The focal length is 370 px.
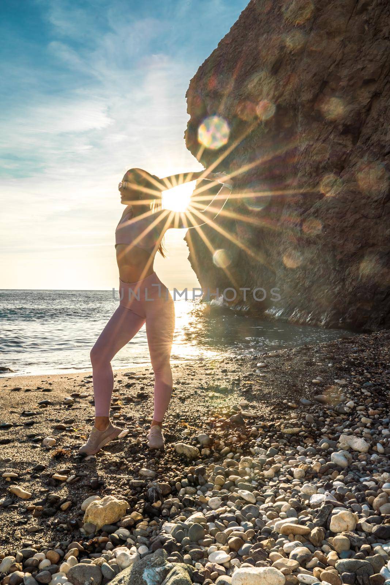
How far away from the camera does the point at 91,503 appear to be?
2504 mm

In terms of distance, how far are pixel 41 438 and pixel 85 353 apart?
23.9 ft

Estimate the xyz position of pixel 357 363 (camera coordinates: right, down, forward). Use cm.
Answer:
(263, 115, 599)

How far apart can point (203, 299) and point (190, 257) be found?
710cm

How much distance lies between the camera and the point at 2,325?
18.8m

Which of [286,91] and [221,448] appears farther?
[286,91]

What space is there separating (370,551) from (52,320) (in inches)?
870

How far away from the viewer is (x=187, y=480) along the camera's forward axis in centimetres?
288

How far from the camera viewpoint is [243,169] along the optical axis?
955 inches

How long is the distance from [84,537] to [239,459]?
145 cm

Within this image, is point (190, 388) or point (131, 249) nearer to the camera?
point (131, 249)

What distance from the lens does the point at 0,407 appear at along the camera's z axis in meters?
4.97

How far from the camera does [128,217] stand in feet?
11.5

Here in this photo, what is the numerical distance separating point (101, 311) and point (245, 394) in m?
31.0

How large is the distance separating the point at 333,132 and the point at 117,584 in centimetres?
1863

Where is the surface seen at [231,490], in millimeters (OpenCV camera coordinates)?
(270, 1464, 2729)

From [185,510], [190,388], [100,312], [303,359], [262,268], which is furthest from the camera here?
[100,312]

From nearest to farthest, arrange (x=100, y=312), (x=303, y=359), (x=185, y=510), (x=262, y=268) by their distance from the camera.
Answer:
1. (x=185, y=510)
2. (x=303, y=359)
3. (x=262, y=268)
4. (x=100, y=312)

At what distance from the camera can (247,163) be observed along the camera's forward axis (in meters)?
24.0

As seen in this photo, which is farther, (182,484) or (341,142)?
(341,142)

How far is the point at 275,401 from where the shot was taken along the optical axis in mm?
4758

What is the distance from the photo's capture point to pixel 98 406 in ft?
11.0

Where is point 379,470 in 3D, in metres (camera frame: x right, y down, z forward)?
(1.36, 1.31, 2.72)
